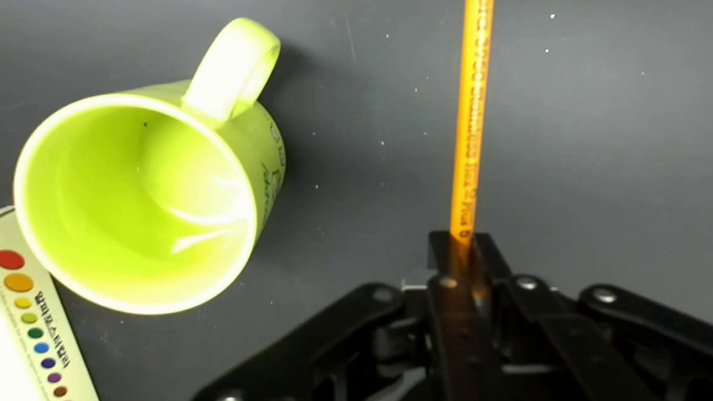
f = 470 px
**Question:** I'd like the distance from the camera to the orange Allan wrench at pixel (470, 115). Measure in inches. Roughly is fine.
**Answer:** 6

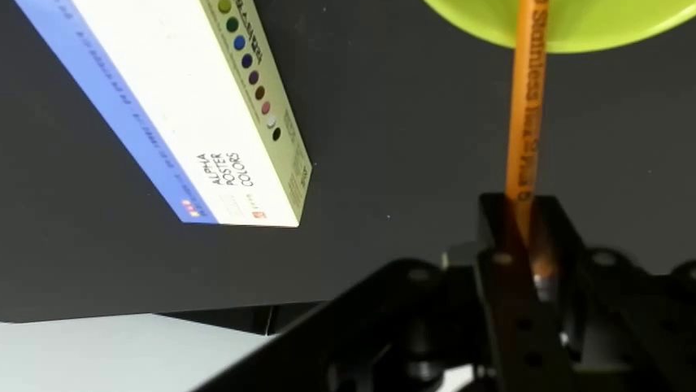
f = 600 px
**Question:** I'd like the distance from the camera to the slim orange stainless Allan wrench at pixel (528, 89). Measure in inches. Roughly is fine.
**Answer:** 6

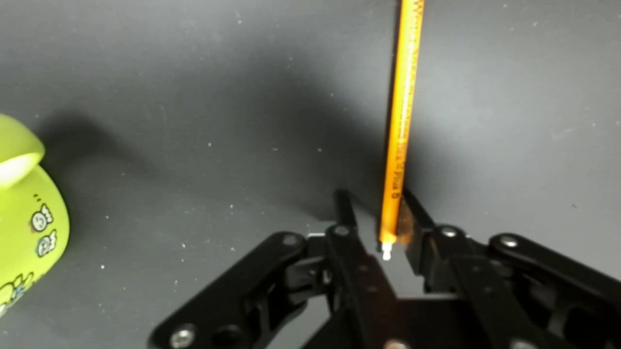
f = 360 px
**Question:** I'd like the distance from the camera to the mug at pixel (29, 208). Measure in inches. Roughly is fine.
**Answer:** 6

